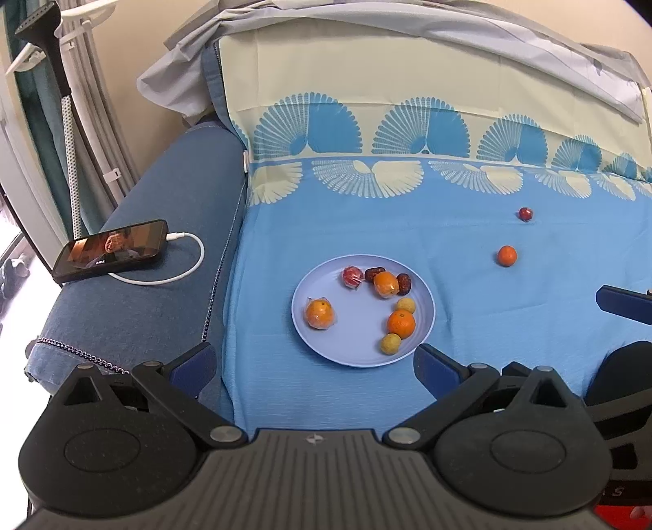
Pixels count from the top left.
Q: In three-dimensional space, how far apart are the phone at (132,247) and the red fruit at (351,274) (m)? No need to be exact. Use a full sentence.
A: As the crow flies, the phone at (132,247) to the red fruit at (351,274) is 0.31 m.
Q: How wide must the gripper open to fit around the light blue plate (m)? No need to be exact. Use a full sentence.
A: The light blue plate is roughly 0.20 m across.
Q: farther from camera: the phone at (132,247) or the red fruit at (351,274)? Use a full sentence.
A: Comparing how far the phone at (132,247) and the red fruit at (351,274) are from the camera, the farther is the red fruit.
